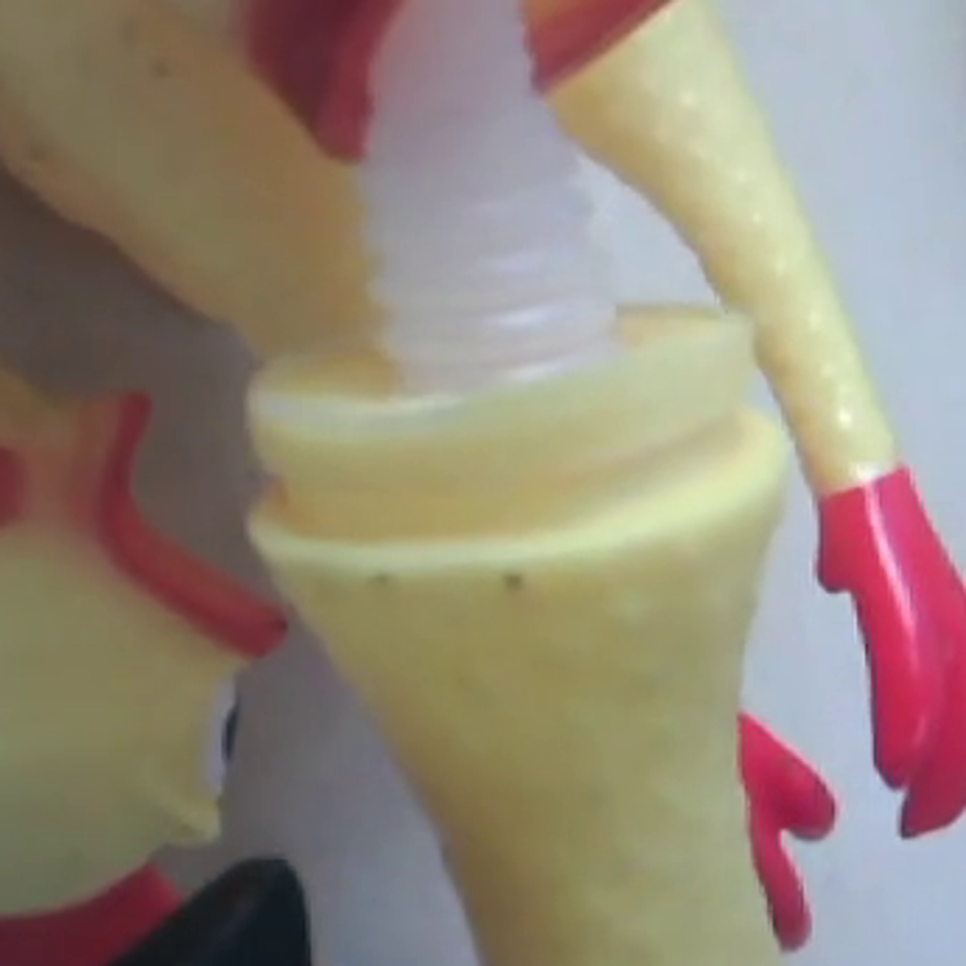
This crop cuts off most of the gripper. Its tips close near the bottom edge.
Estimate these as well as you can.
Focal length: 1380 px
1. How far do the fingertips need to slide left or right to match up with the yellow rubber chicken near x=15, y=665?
left: 7.2 cm
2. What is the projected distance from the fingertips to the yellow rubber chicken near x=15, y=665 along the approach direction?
3.8 cm
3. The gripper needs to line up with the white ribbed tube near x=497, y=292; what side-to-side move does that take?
left: 1.2 cm
